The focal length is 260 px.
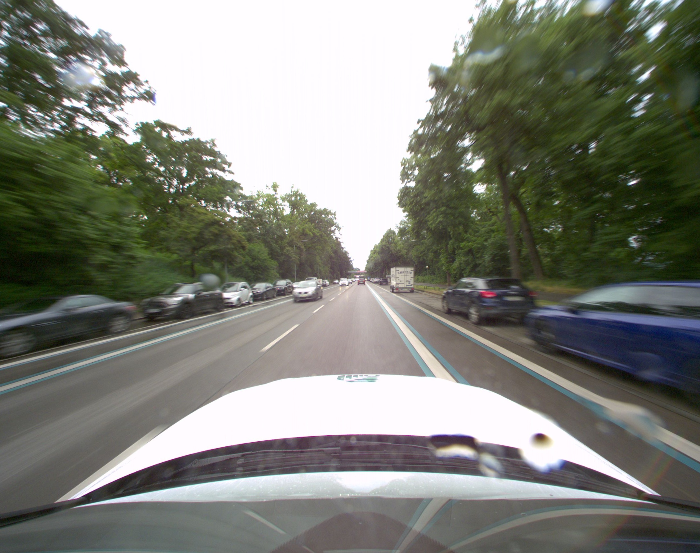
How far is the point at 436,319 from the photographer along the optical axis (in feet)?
30.2

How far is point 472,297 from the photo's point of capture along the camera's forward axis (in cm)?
829

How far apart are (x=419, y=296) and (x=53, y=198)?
19.3 meters

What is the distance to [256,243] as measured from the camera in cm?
3092

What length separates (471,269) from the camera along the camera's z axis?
28318 millimetres

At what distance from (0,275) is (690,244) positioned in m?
25.2

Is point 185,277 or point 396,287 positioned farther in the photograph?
point 396,287

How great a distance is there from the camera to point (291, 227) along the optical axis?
165ft

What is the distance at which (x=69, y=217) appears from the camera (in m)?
10.3

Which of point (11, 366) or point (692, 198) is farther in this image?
point (692, 198)

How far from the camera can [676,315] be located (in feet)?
10.1

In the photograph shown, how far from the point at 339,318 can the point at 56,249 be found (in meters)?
10.3

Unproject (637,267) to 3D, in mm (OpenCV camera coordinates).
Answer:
(12791, -310, 11868)

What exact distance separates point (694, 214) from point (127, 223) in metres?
25.5

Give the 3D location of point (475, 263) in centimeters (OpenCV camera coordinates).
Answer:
(1340, -127, 2910)

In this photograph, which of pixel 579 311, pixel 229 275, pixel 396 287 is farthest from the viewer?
pixel 229 275

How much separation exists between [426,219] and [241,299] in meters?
14.8

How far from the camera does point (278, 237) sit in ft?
144

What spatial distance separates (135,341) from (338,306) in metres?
8.24

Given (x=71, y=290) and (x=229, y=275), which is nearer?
(x=71, y=290)

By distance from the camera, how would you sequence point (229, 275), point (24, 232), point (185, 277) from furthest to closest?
point (229, 275), point (185, 277), point (24, 232)

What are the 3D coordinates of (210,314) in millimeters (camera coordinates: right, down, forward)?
(-6744, 1841, 12253)

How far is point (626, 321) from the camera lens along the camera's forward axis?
3.57 metres
